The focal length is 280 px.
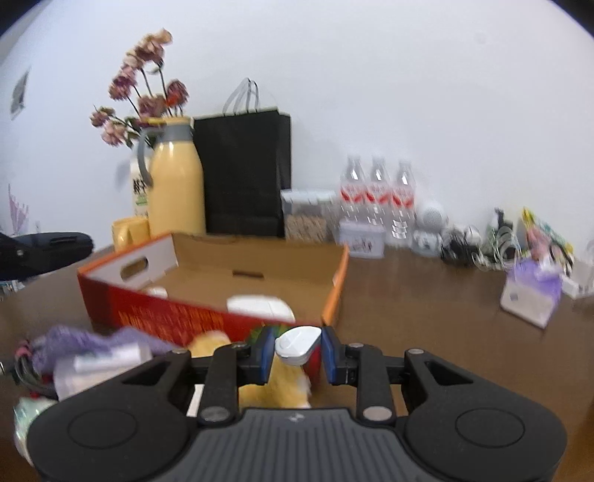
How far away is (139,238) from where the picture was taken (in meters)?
0.560

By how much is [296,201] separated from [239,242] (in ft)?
0.638

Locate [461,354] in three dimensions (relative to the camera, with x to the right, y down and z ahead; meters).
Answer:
(0.191, 0.102, 0.271)

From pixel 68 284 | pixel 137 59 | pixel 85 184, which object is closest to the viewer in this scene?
pixel 68 284

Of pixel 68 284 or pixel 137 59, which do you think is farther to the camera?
pixel 137 59

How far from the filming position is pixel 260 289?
42.5 cm

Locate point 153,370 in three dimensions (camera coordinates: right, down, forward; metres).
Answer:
(-0.046, 0.033, 0.076)

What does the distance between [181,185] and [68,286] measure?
12.65 inches

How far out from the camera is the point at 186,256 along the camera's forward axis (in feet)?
1.603

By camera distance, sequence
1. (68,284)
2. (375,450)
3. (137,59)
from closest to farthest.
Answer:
(375,450) < (68,284) < (137,59)

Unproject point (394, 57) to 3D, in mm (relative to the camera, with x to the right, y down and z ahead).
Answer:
(251, -548, 532)

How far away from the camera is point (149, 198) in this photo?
544mm

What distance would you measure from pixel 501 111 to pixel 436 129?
0.729 feet

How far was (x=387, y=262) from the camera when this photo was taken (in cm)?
56.6

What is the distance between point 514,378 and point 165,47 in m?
1.200

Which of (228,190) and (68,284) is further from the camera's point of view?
(228,190)

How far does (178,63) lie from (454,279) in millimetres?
1000

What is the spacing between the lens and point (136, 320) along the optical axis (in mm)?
267

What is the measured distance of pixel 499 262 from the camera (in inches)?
21.58

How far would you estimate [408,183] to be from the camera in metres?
0.613

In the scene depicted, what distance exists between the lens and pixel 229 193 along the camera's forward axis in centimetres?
65.3

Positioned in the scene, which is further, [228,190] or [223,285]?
[228,190]

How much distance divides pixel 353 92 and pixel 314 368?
2.177 ft
